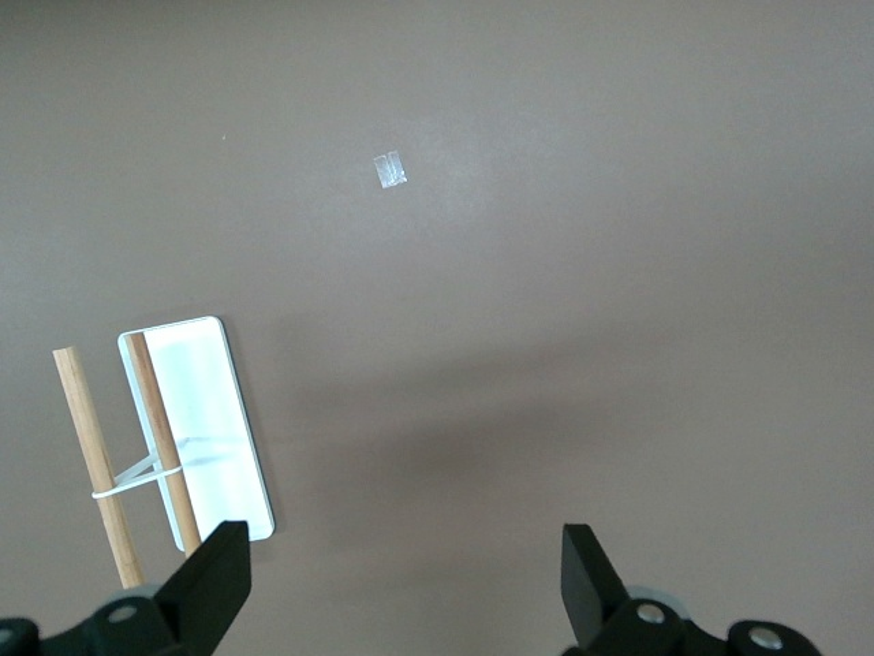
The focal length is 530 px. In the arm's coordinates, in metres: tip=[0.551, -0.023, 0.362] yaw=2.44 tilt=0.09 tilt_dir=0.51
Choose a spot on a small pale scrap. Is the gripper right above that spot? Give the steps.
Small pale scrap: at (389, 167)
Spot straight below the gripper: (442, 332)
Gap right in the picture ~ -0.047 m
Gap up in the picture ~ 0.161 m
Picture right, in the arm's axes = (cos(yaw), sin(yaw)) = (cos(2.44), sin(2.44)) = (-0.764, 0.645)
Picture up, in the arm's axes = (-sin(yaw), cos(yaw)) = (-0.645, -0.764)
Move = gap right * picture right + gap up * picture up = -0.047 * (-0.764, 0.645) + 0.161 * (-0.645, -0.764) = (-0.068, -0.153) m
New position = tip + move = (0.551, -0.023) + (-0.068, -0.153) = (0.483, -0.176) m
Distance to move = sqrt((-0.068)**2 + (-0.153)**2) = 0.167 m
Lined up (within 0.02 m)? 0.167 >= 0.02, so no
